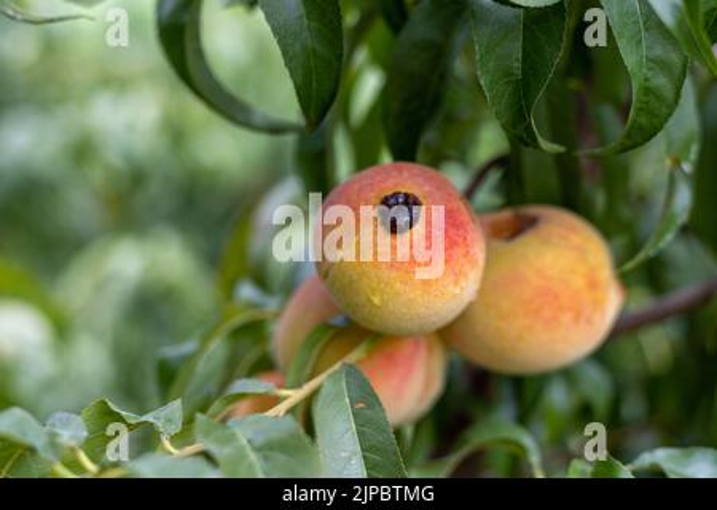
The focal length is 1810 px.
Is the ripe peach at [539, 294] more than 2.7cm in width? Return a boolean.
true
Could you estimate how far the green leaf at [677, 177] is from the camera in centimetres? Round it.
71
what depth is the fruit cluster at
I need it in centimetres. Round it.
64
